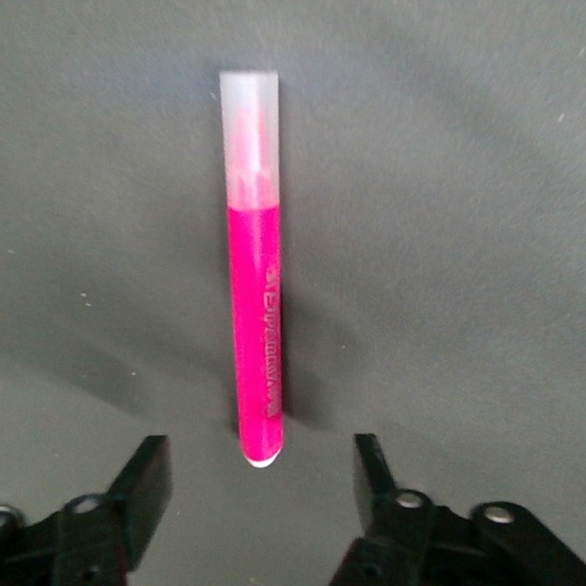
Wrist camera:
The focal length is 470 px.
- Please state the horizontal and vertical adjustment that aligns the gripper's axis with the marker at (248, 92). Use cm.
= left 0.1 and up 11.8
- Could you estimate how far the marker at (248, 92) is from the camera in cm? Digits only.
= 11.9
